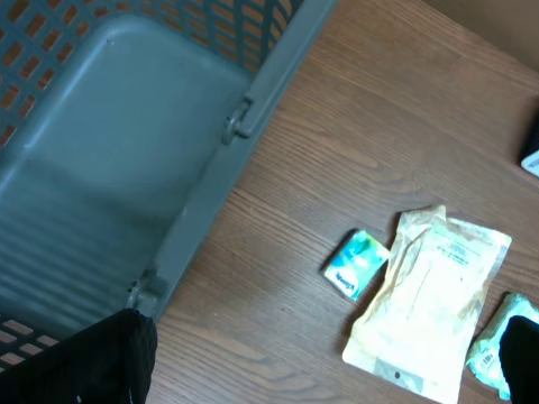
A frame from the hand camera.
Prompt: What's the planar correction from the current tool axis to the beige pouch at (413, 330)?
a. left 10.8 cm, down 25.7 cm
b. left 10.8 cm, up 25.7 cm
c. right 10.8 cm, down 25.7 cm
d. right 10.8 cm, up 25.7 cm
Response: c. right 10.8 cm, down 25.7 cm

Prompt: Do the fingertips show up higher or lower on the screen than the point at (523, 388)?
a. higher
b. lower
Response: a. higher

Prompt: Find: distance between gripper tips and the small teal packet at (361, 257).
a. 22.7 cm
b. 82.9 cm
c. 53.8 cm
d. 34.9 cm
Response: d. 34.9 cm

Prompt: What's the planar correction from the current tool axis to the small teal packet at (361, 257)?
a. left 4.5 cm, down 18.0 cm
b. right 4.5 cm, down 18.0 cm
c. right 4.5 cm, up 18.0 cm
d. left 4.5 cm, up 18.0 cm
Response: b. right 4.5 cm, down 18.0 cm

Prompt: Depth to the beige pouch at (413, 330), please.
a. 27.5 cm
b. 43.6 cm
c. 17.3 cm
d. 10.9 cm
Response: b. 43.6 cm

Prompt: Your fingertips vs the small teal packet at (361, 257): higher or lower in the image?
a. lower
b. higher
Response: a. lower

